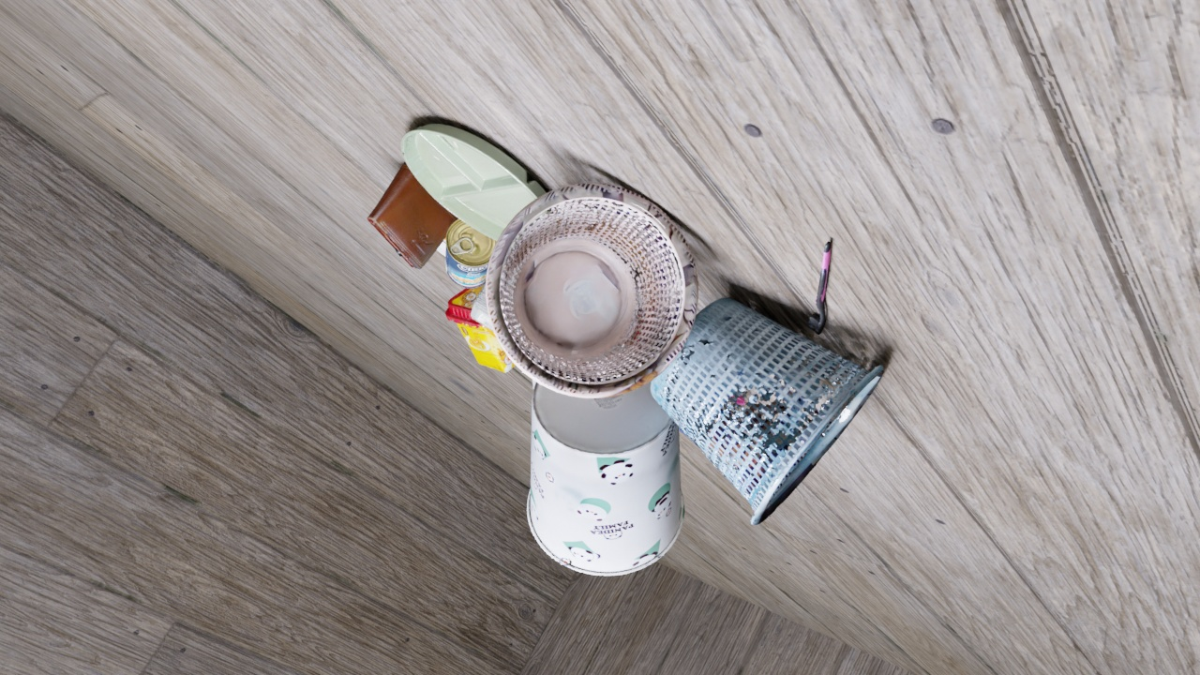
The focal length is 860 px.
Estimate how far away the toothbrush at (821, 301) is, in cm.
88.0
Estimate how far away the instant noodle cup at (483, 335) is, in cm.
138.3
